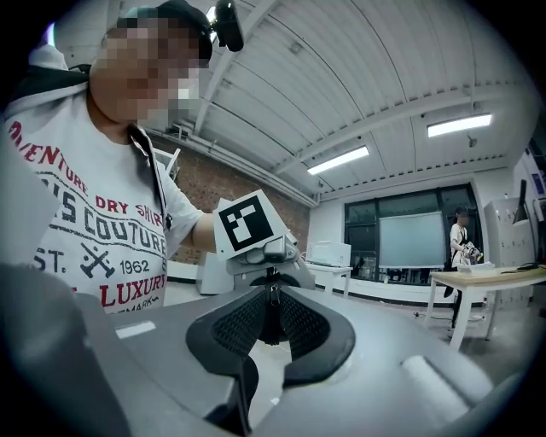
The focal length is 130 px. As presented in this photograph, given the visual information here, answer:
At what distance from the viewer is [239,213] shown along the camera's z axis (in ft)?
0.41

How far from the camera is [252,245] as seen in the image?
12.5 cm

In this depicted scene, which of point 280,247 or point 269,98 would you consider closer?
point 280,247

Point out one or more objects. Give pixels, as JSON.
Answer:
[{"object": "person", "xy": [461, 230]}]

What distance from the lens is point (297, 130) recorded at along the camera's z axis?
220.3cm

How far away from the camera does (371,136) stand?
188.9 centimetres

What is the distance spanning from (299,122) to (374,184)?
2.77 metres

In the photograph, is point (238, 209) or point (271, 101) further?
point (271, 101)

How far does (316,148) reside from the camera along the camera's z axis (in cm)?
236.5

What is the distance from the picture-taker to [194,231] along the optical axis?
0.29 metres

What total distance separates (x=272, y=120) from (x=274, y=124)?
0.08m

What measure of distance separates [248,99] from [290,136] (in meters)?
1.09

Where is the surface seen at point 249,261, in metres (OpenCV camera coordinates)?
(-0.027, 0.048, 0.138)

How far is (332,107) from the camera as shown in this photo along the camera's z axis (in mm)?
1603

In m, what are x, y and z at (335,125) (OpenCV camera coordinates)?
(1.130, -1.704, 1.909)

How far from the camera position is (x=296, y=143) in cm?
255.1

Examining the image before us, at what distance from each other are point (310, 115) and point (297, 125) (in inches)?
12.55
